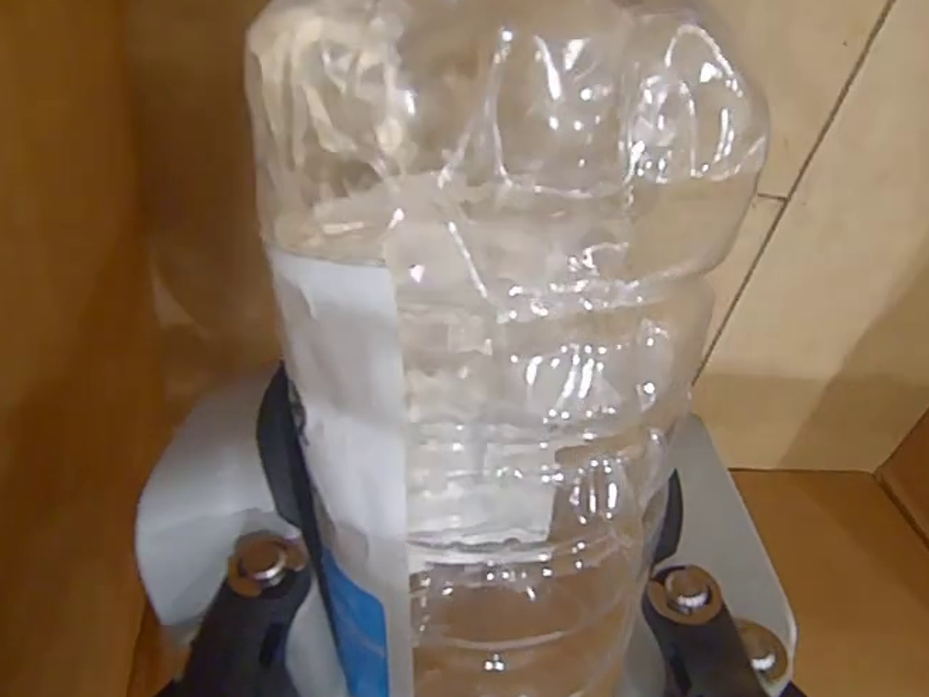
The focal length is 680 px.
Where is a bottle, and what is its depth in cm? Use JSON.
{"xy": [513, 130], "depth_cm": 6.6}
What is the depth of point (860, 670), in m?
0.223
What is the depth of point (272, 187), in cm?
7.3
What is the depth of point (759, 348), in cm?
23.9
